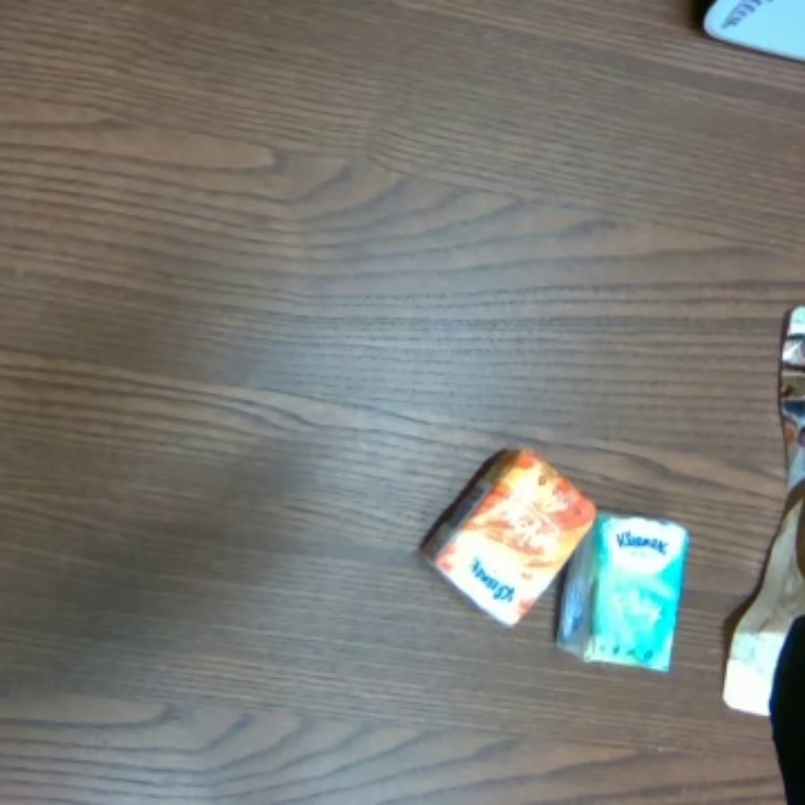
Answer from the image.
Seen from the camera, the orange packet lies at a depth of 352 mm.
The orange packet is roughly 73 mm across.
